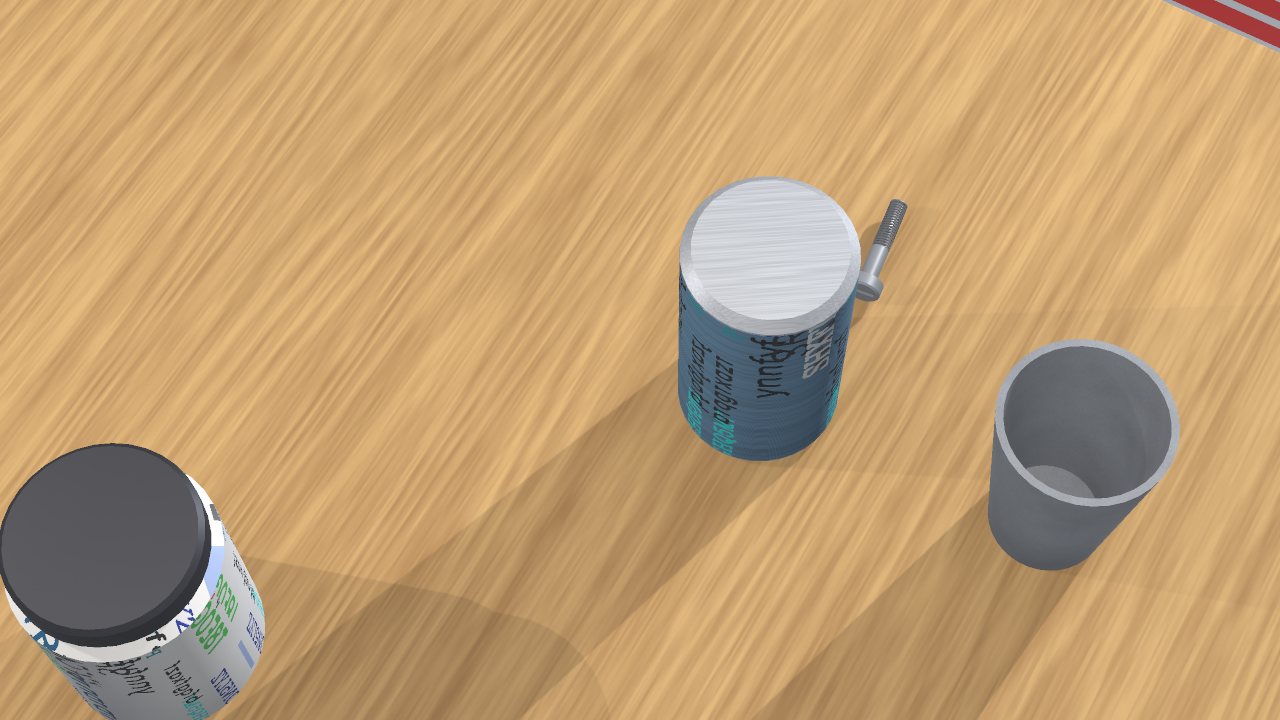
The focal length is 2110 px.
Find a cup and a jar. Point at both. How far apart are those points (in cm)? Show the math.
Cup: at (1076, 448), depth ~ 83.7 cm
Jar: at (131, 584), depth ~ 72.2 cm
Difference across the image ~ 34.9 cm
Depth difference = 83.7 - 72.2 = 11.5 cm
Total distance = sqrt(difference across the image**2 + depth difference**2) = sqrt(34.9**2 + 11.5**2) = 36.7 cm
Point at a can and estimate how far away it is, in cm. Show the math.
Location: (764, 315)
Edges: (679, 317), (850, 319)
Size in pixels = sqrt((850 - 679)**2 + (319 - 317)**2) = 171 px
Actual size ~ 6.3 cm
Depth = focal length * actual size / size in pixels = 2110 * 6.3 / 171 = 77.7 cm
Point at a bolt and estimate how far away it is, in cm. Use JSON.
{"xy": [880, 252], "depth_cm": 88.9}
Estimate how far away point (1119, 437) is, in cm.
81.1
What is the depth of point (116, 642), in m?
0.723
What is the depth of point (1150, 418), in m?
0.784
